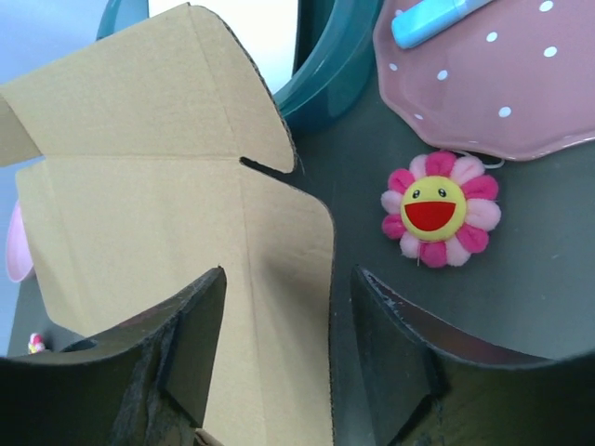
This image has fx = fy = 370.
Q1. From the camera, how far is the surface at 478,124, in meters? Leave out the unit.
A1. 0.219

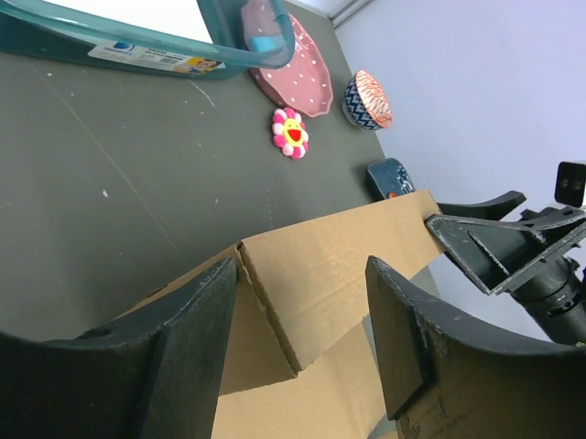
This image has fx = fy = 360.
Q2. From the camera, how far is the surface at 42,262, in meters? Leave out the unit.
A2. 0.248

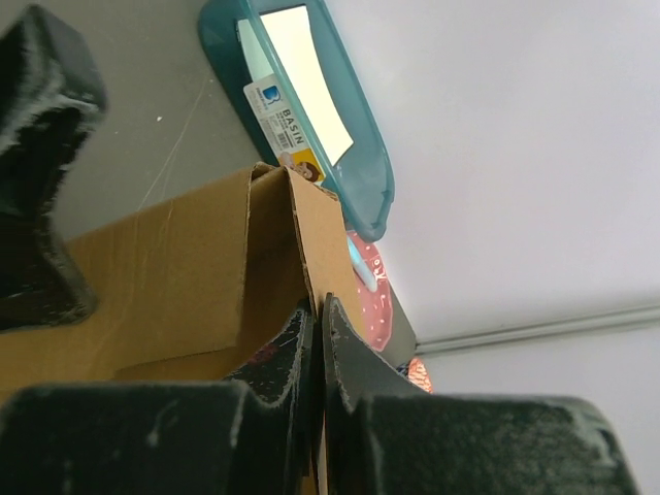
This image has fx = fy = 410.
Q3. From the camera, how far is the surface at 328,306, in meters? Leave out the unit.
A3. 0.131

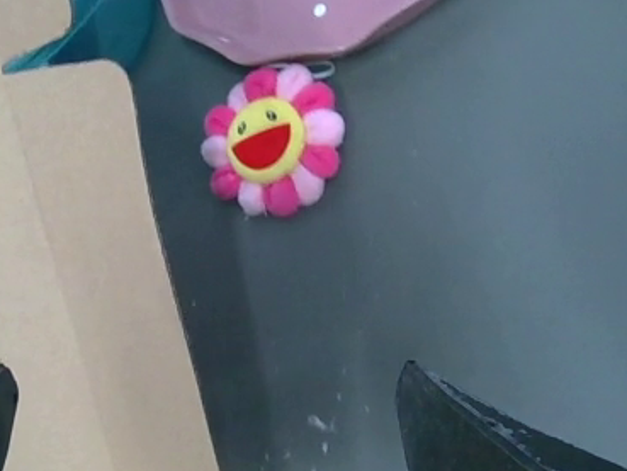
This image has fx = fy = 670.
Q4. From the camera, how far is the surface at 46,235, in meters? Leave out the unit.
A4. 0.225

